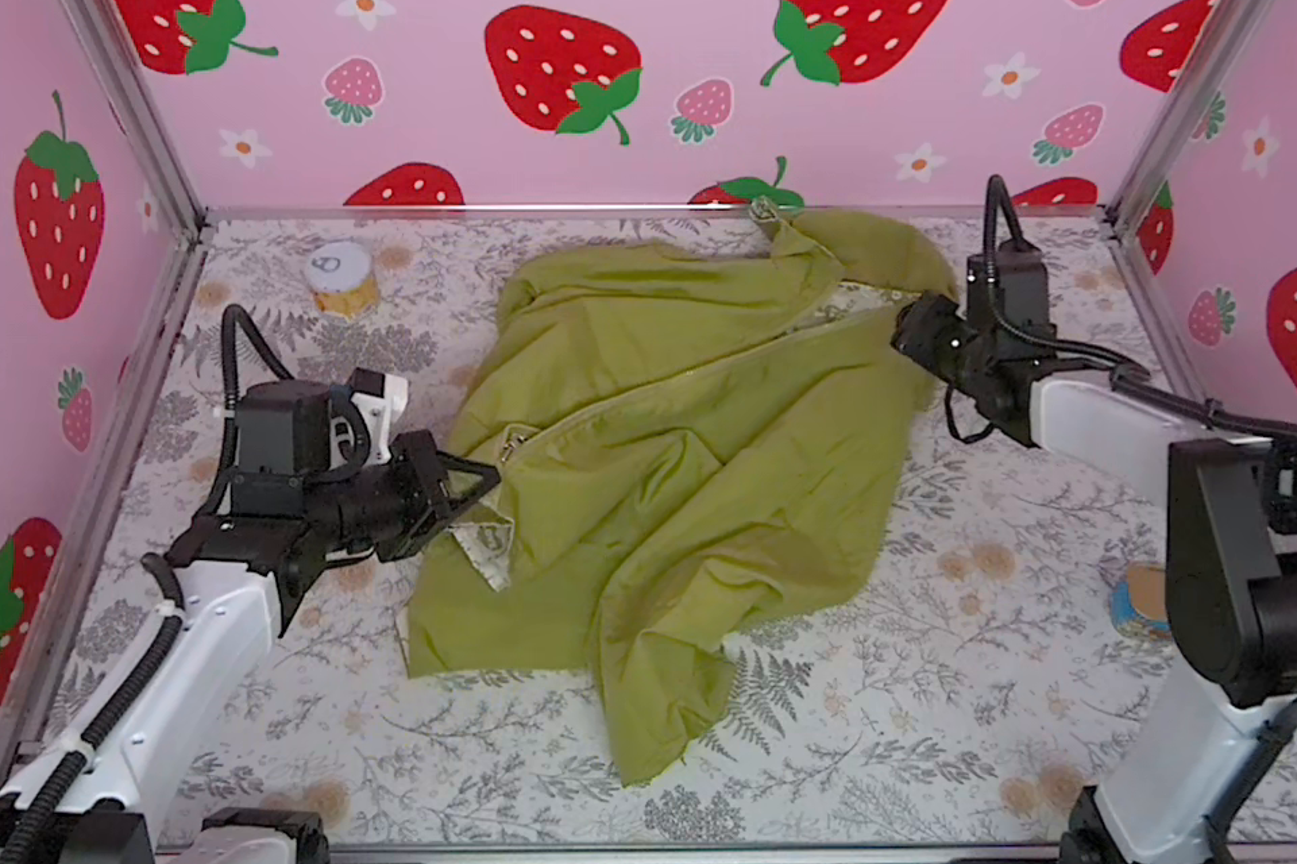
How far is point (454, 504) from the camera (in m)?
0.771
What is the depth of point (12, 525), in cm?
92.6
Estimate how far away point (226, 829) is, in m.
0.652
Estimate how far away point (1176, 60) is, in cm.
110.9
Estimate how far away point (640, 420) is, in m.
0.989
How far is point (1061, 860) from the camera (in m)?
0.698
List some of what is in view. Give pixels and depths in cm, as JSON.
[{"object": "small white yellow cup", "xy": [340, 280], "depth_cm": 110.8}]
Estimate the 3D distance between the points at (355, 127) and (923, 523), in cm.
77.6
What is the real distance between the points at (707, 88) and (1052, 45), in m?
0.383
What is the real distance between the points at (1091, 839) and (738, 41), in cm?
80.3
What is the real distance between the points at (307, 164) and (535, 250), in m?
0.304
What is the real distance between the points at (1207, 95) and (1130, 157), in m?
0.120
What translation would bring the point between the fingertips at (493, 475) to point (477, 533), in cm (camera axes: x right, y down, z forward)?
-2.5, 6.9, 8.9
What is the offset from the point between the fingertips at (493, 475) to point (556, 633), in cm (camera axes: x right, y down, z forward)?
5.1, 15.0, 5.2
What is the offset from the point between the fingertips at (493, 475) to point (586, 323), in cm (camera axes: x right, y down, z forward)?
7.4, -12.5, 20.7
